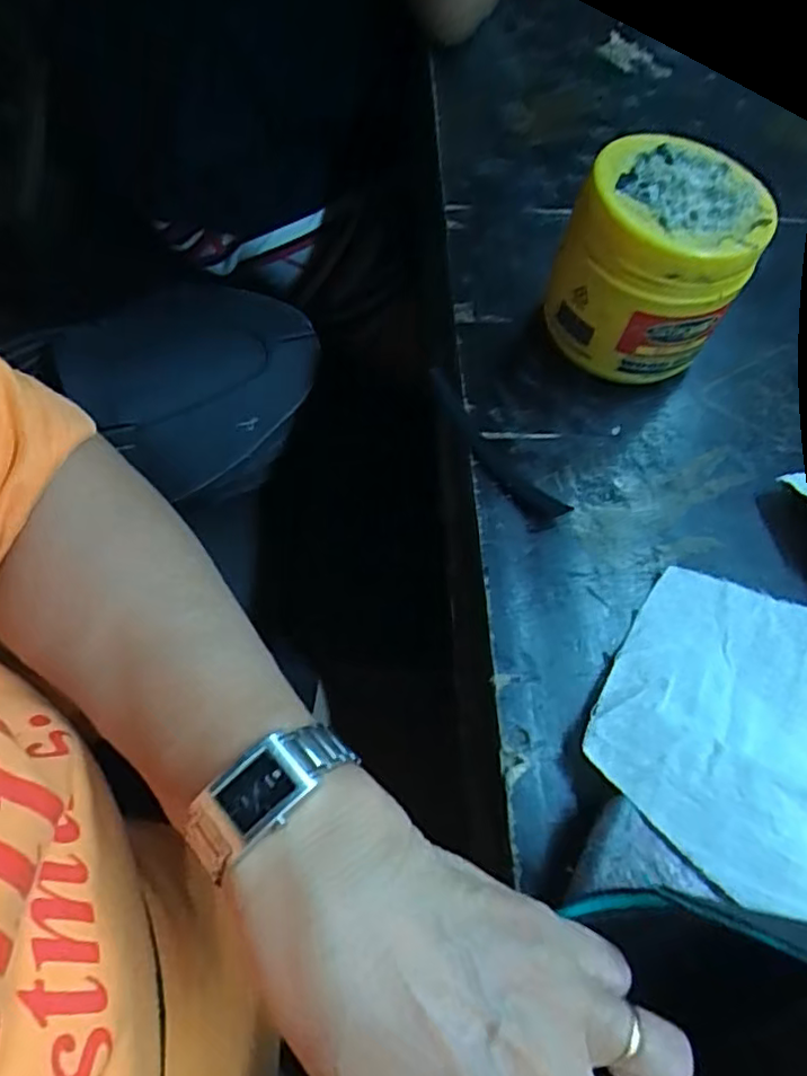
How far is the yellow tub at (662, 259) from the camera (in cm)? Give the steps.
Opposite edges: (709, 146), (594, 376)
Real size ≈ 13.3 cm
Size in pixels = √((709 − 594)² + (376 − 146)²) = 257 px
Focal length ≈ 690 px
Distance from the camera = focal length × real size ÷ size in pixels = 690 × 13.3 ÷ 257 = 35.7 cm
